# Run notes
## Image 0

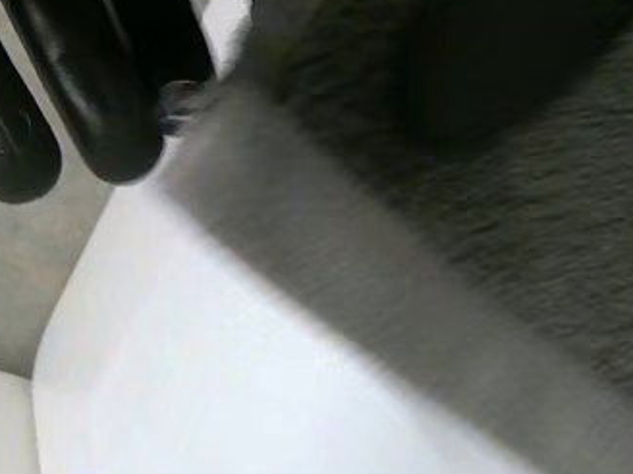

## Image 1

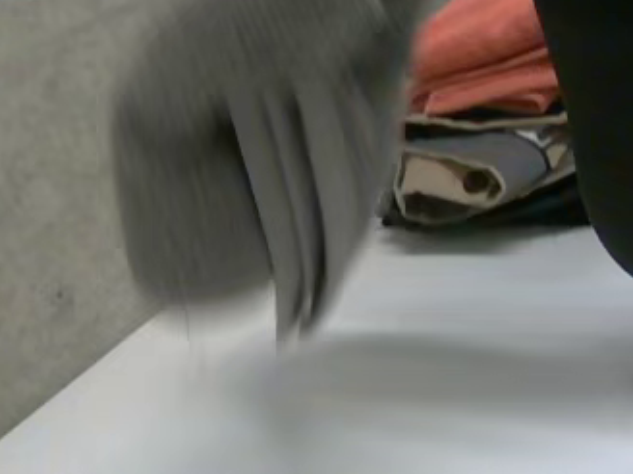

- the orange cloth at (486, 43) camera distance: 597 mm.
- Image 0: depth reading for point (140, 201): 515 mm.
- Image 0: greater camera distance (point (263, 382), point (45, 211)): Point (45, 211).
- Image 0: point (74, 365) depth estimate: 504 mm.
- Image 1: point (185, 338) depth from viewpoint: 697 mm.
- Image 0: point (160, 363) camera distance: 384 mm.
